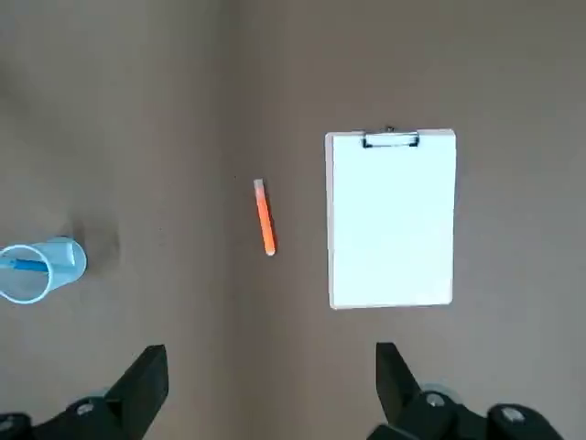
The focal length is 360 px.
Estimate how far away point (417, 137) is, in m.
0.594
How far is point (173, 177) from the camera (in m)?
0.604
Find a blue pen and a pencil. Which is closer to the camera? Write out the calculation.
Blue pen: pixel (25, 266), depth ≈ 52.9 cm
Pencil: pixel (265, 216), depth ≈ 61.0 cm
Comparison: 52.9 < 61.0
Closer to the camera: blue pen
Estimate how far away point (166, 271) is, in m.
0.621
